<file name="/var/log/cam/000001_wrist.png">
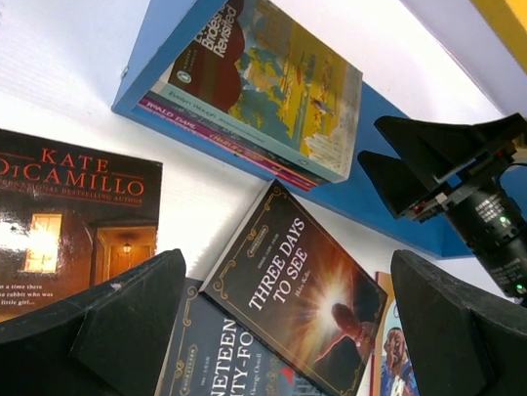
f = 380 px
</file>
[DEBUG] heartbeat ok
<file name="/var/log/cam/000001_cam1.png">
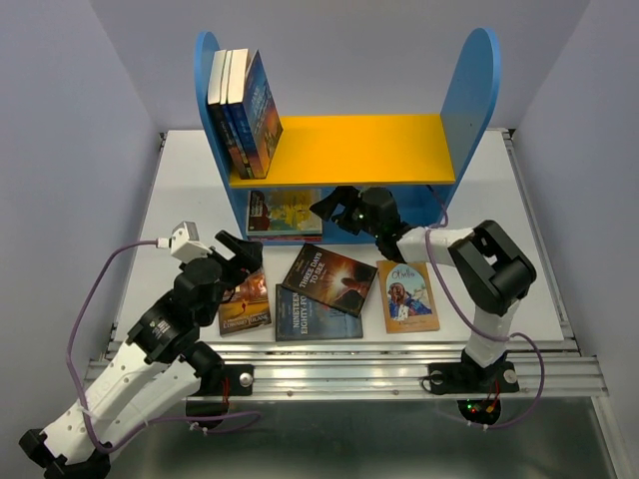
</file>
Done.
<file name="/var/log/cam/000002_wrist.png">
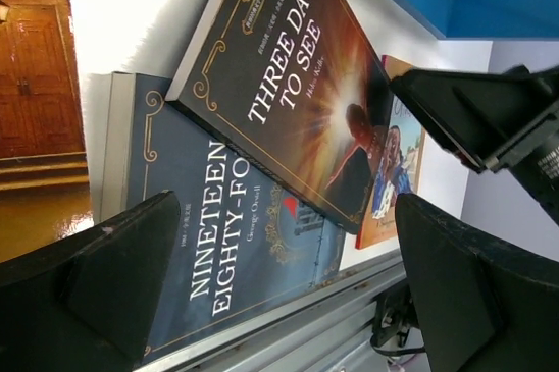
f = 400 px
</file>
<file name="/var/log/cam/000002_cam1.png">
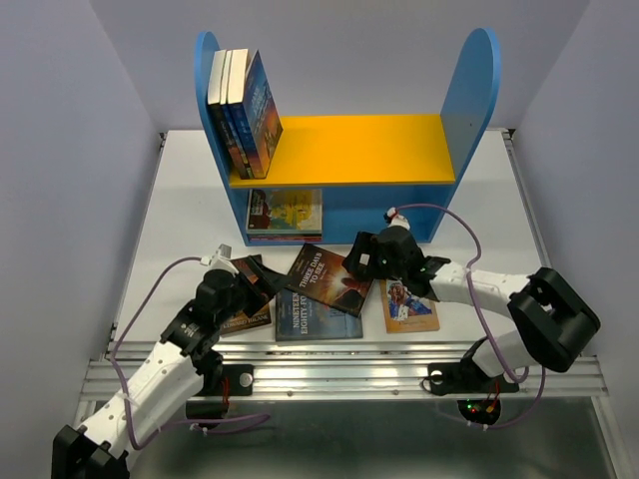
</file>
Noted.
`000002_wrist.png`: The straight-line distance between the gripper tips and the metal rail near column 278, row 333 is 22.2 cm.
